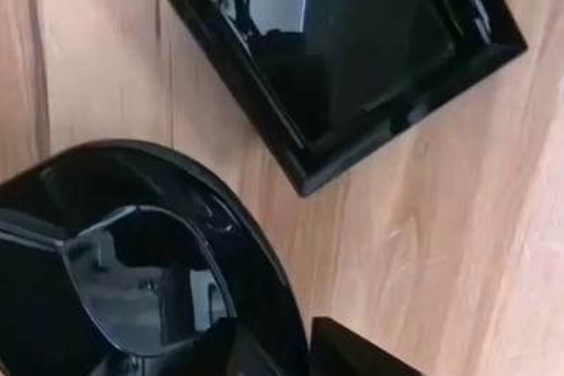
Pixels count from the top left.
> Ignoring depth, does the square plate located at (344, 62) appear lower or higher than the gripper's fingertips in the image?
Higher.
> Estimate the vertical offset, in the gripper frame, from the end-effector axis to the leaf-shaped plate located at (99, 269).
Up 10 mm.
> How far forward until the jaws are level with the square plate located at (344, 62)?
32 mm.
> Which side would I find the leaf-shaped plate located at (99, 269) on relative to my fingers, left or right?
Left.
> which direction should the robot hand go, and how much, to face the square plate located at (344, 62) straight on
Right 17 mm, then up 60 mm.
